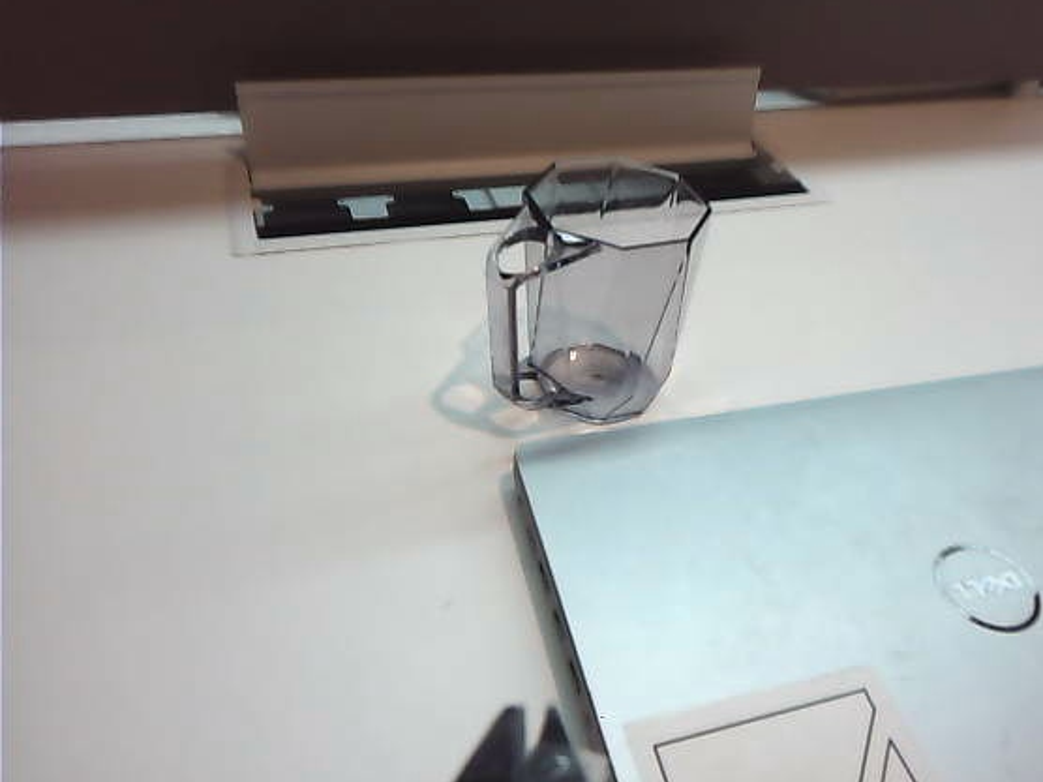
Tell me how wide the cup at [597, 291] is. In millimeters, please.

90

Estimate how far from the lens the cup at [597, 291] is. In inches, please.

14.0

